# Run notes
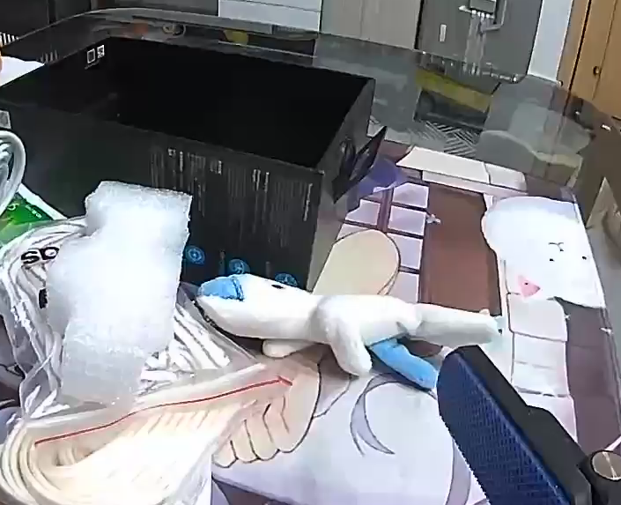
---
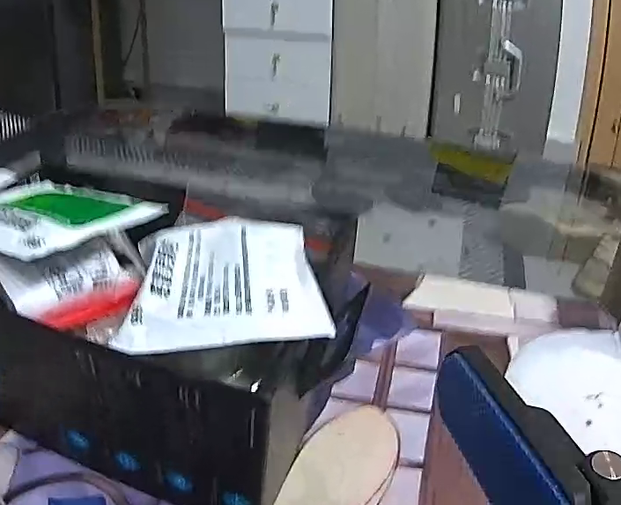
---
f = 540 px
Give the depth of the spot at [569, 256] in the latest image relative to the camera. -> Approx. 380 millimeters.
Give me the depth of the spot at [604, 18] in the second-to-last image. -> Approx. 1671 millimeters.
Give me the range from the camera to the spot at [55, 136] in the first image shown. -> Approx. 224 millimeters.
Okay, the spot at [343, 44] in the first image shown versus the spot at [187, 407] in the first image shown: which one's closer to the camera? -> The spot at [187, 407] in the first image shown.
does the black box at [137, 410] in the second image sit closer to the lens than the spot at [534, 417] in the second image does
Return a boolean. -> False
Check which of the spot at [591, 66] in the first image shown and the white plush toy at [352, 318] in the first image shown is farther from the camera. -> The spot at [591, 66] in the first image shown.
